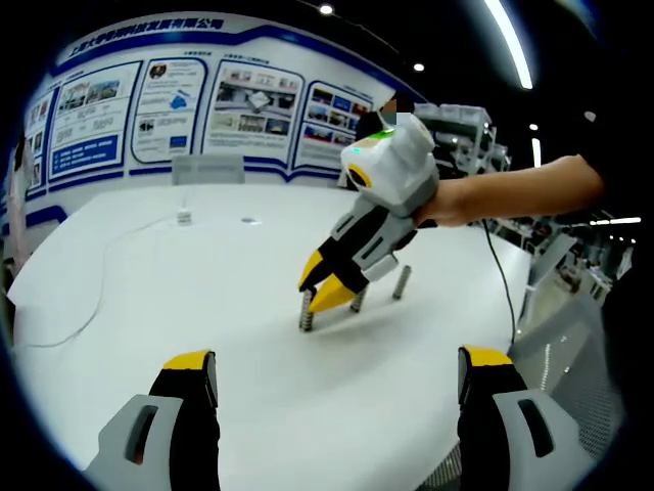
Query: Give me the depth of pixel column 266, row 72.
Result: 1558 mm.
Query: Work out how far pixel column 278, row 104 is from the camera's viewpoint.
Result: 1824 mm.
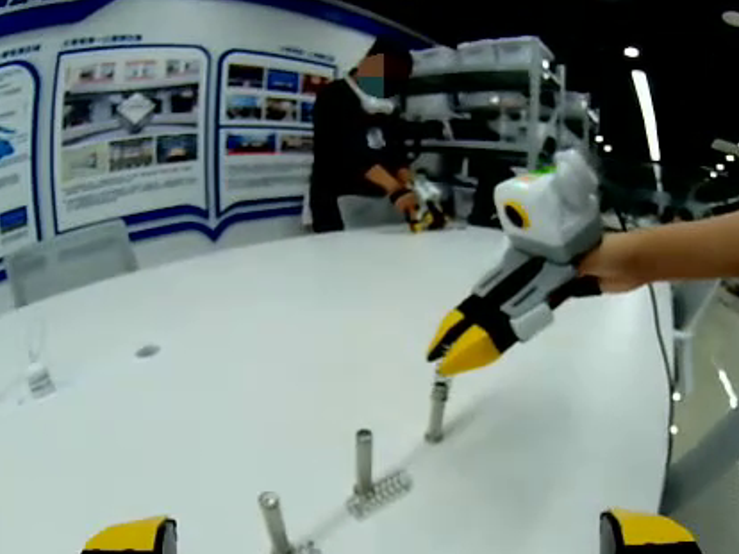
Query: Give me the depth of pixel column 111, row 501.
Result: 212 mm.
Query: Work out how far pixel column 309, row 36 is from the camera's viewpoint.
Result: 2373 mm.
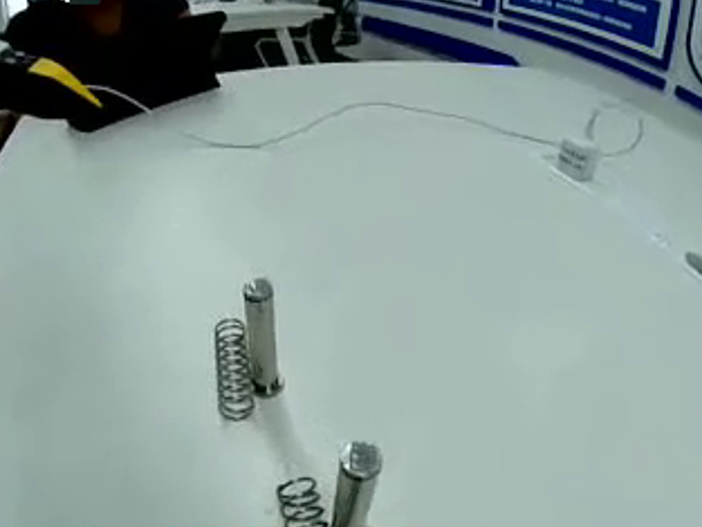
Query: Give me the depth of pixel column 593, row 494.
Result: 170 mm.
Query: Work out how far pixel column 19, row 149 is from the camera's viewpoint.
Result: 482 mm.
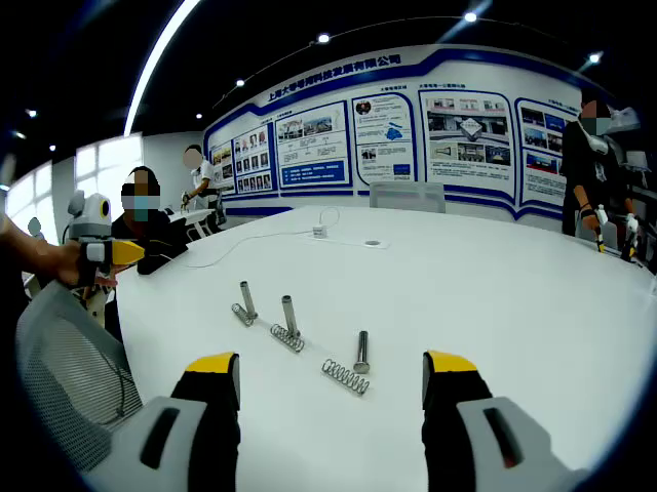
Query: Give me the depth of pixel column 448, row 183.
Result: 1828 mm.
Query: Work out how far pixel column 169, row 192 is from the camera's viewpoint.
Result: 3407 mm.
